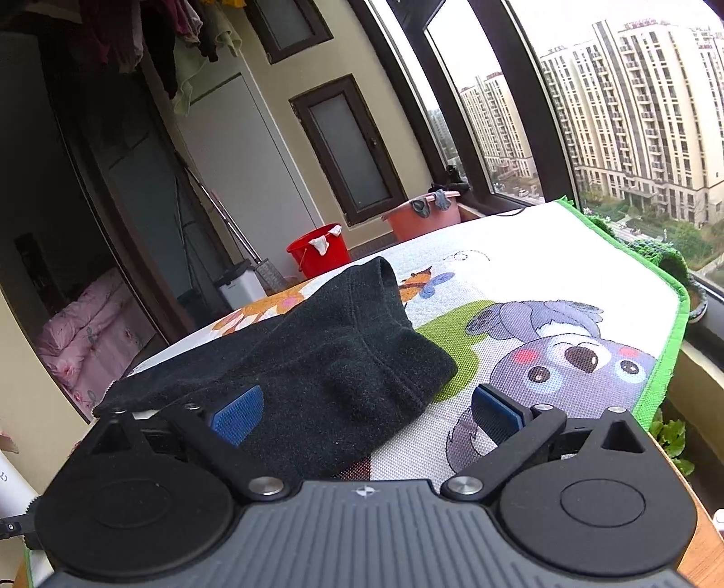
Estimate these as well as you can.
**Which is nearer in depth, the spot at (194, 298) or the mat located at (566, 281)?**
That's the mat located at (566, 281).

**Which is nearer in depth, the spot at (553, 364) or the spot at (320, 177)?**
That's the spot at (553, 364).

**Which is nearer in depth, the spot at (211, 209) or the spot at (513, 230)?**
That's the spot at (513, 230).

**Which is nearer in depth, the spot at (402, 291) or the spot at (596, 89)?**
That's the spot at (402, 291).

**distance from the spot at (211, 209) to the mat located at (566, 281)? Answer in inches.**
Straight line: 89.0 in.

